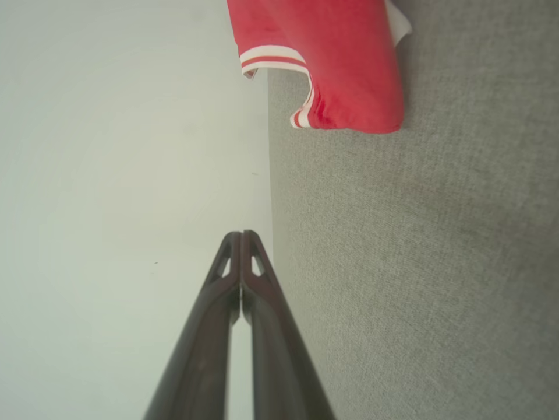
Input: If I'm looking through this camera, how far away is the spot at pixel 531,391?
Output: about 9.2 cm
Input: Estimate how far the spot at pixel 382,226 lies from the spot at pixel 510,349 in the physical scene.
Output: about 7.1 cm
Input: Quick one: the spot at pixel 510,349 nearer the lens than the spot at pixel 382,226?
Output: yes
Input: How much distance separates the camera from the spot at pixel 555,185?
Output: about 8.6 cm
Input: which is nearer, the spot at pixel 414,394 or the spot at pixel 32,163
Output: the spot at pixel 414,394
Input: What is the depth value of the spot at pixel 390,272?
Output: about 15.0 cm
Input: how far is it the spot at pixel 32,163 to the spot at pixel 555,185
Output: about 64.3 cm
